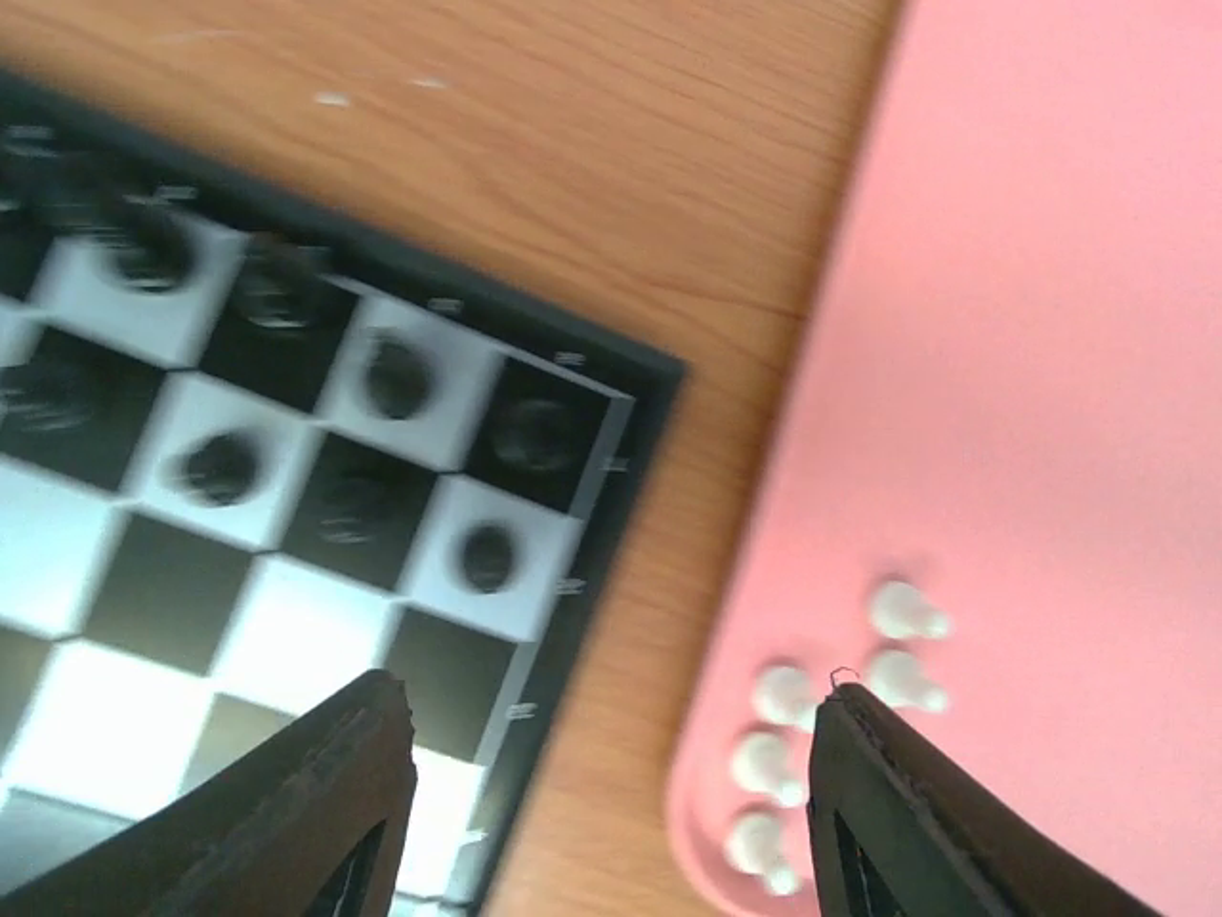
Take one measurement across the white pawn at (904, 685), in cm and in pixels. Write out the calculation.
True size ≈ 2.0 cm
Edges: (875, 656), (930, 711)
Apparent size = √((930 − 875)² + (711 − 656)²) = 78 px
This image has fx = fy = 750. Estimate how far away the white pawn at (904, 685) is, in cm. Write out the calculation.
Distance = focal length × true size ÷ apparent size = 750 × 2.0 ÷ 78 = 19.2 cm
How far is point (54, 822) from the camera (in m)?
0.159
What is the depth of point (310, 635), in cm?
17.0
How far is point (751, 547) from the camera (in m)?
0.198
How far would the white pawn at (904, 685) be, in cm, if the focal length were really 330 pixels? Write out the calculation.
Distance = focal length × true size ÷ apparent size = 330 × 2.0 ÷ 78 = 8.5 cm
